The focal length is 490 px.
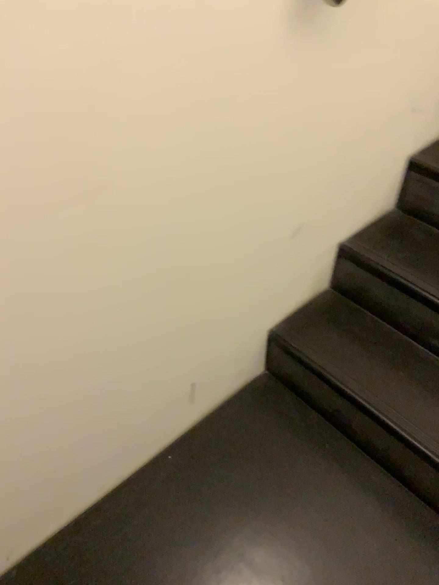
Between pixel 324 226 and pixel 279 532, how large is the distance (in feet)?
2.51

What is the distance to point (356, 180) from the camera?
1288 mm

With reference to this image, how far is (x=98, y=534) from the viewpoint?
1.15m

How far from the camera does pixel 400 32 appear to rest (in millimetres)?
1057

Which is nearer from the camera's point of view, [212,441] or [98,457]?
[98,457]

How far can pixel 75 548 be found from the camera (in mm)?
1133

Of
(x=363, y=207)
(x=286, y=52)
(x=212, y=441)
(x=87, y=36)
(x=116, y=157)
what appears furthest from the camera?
(x=363, y=207)

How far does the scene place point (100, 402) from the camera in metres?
1.01

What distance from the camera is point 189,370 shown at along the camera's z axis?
3.93 ft

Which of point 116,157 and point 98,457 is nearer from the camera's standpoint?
point 116,157

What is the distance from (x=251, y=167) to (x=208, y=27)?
0.29 m

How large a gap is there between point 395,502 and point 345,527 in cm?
15

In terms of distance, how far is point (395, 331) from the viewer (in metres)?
1.36

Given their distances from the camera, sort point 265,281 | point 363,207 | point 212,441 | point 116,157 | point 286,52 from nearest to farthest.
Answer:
point 116,157, point 286,52, point 265,281, point 212,441, point 363,207

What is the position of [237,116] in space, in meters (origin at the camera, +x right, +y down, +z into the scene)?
(0.03, -0.29, 0.85)

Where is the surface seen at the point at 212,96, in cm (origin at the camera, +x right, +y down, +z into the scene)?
(-1, -30, 78)

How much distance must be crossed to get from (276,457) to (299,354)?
28 cm

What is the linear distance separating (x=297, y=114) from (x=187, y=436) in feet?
2.84

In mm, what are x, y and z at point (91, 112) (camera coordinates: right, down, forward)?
(-168, -231, 652)

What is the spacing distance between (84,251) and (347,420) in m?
0.85

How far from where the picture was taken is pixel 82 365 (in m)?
0.91

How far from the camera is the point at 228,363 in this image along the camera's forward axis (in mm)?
1317
